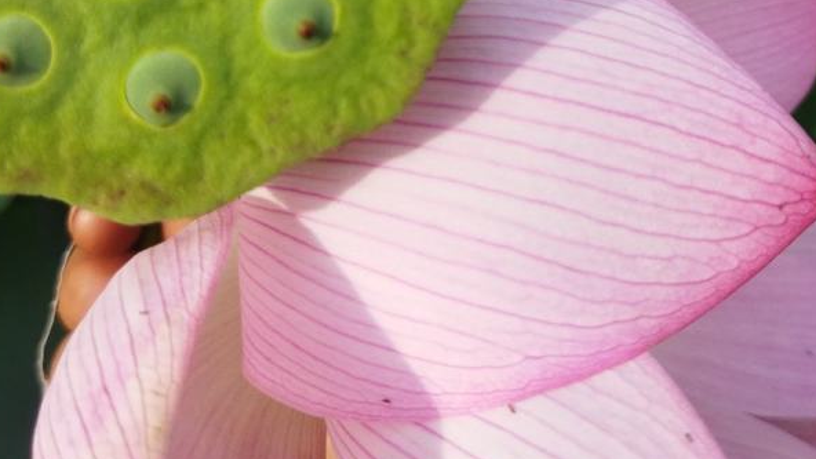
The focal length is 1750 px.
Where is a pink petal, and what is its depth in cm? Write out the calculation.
Position in the image: (525, 204)
Endpoints: (247, 359), (750, 80)
Size in pixels = sqrt((750 - 247)**2 + (359 - 80)**2) = 575 px
True size ~ 8.3 cm
Depth = focal length * true size / size in pixels = 1750 * 8.3 / 575 = 25.3 cm
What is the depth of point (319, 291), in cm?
25.7
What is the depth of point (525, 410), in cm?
25.5
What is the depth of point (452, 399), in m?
0.254
